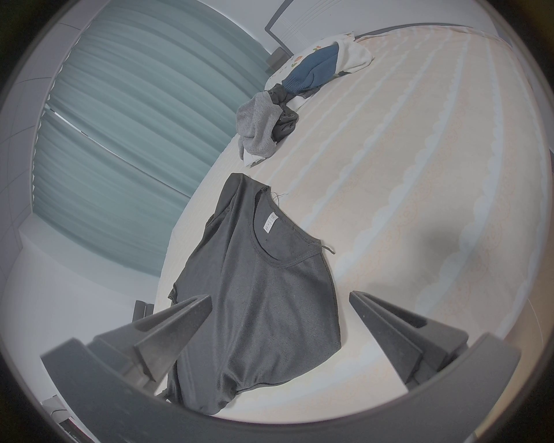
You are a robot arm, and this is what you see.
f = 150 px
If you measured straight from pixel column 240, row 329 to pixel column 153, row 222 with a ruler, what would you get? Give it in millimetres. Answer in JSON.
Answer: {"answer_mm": 1953}
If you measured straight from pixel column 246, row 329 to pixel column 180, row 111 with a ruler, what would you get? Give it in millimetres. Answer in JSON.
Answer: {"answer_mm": 1657}
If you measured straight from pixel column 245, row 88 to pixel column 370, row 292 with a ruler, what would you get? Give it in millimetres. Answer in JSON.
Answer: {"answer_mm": 1699}
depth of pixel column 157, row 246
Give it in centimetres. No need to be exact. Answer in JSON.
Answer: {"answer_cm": 168}
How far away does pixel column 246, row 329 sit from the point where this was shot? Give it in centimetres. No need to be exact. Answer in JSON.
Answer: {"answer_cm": 17}
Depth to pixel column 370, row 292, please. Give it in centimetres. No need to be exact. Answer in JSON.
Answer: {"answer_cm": 11}
